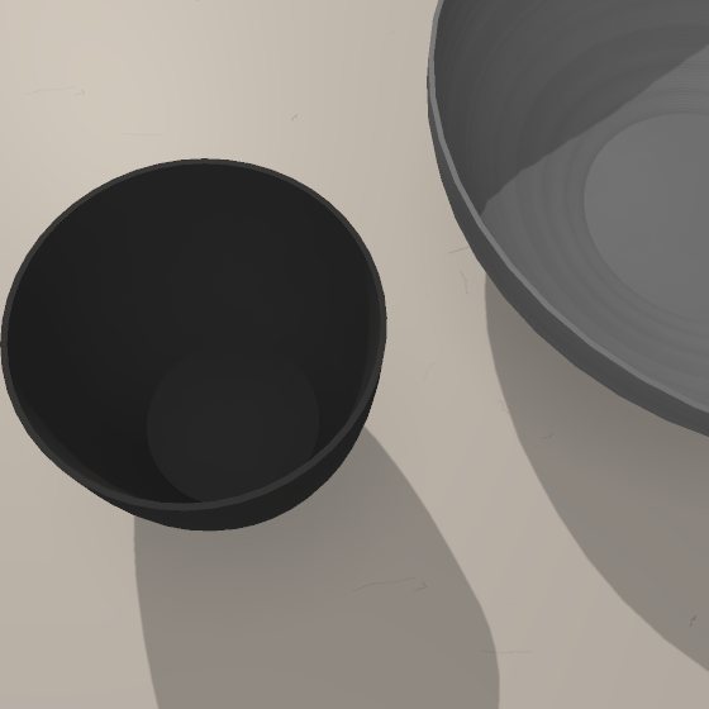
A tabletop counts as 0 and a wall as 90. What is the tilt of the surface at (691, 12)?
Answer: 33 deg.
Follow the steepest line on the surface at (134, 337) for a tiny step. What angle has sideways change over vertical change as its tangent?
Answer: 19 deg.
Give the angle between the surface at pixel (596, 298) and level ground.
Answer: 28 deg.
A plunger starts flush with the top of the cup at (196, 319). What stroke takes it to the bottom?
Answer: 8.7 cm.
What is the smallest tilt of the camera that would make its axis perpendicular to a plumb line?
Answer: 68 deg.
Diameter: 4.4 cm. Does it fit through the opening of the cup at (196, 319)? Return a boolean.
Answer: True
